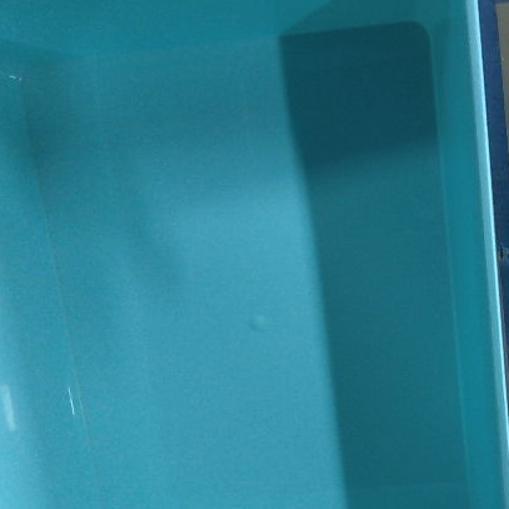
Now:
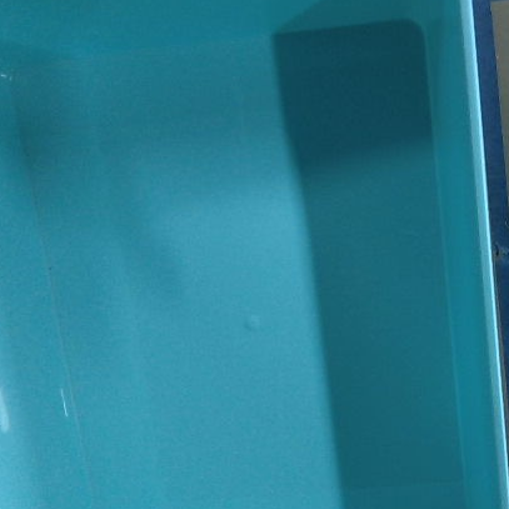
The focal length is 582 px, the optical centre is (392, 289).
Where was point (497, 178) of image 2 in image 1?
[501, 179]
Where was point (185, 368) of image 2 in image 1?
[190, 367]
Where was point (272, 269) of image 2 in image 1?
[277, 269]
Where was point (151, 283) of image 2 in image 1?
[157, 282]
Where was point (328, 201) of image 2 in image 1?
[333, 202]
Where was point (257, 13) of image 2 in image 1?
[263, 14]
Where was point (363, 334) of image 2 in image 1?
[367, 334]
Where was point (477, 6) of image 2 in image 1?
[482, 8]
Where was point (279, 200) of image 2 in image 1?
[285, 200]
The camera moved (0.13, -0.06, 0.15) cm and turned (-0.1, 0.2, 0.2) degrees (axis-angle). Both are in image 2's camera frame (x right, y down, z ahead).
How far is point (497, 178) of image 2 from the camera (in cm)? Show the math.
Match in image 1: (501, 179)
Lens distortion: small
With the camera's turn undone = (501, 179) rotated by (0.1, -0.2, -0.2) degrees = (499, 178)
Parallax in x = 499 - 497 = 2 px, too small to triangulate
Depth ~ 31.1 cm
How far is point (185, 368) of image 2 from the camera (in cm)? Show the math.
Match in image 1: (190, 367)
Lens distortion: small
With the camera's turn undone = (190, 367) rotated by (0.1, -0.2, -0.2) degrees = (188, 367)
Parallax in x = 188 - 185 = 3 px, too small to triangulate
Depth ~ 33.0 cm
